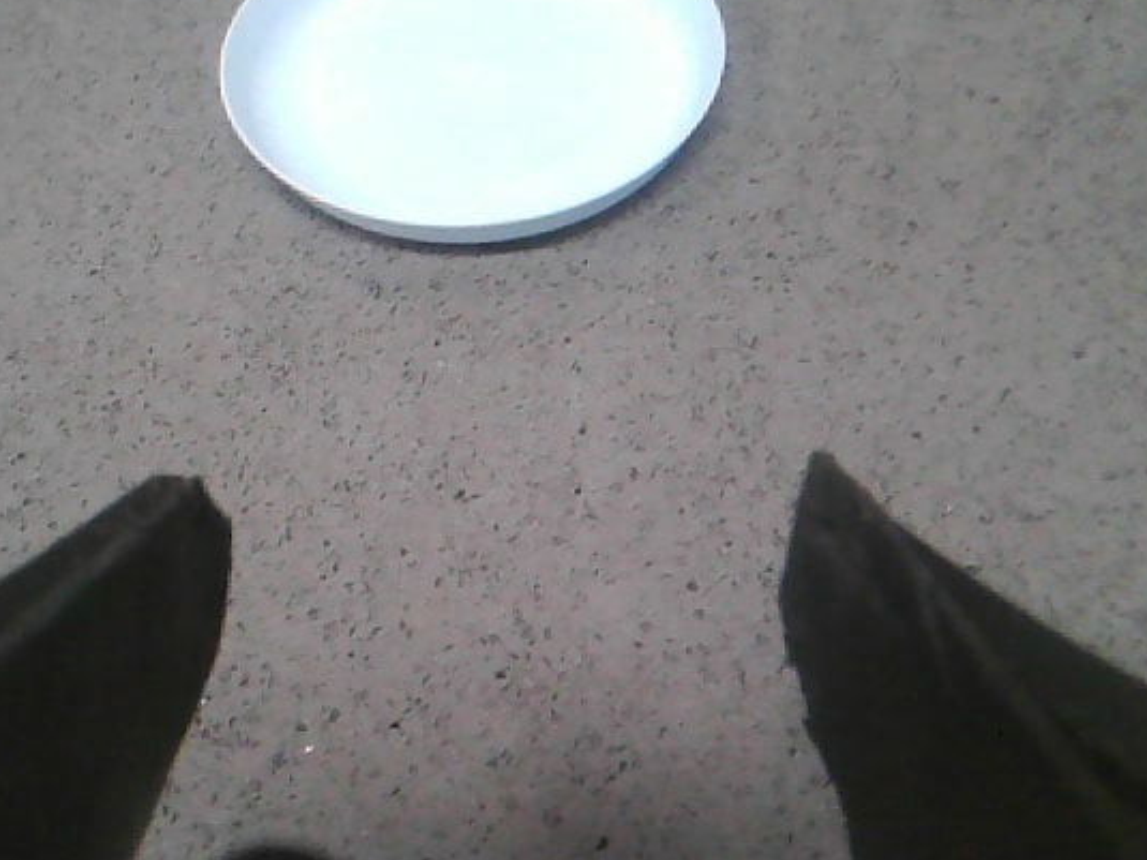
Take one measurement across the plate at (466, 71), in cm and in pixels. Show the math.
True size ≈ 17.9 cm
Opposite edges: (221, 69), (721, 69)
Size in the image = 721 - 221 = 500 px
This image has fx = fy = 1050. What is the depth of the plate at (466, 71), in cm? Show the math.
Distance from the camera = focal length · true size / size in the image = 1050 · 17.9 / 500 = 37.6 cm
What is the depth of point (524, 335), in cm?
32.8
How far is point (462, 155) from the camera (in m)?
0.376
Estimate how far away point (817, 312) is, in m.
0.327
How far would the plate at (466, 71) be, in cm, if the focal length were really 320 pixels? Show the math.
Distance from the camera = focal length · true size / size in the image = 320 · 17.9 / 500 = 11.5 cm
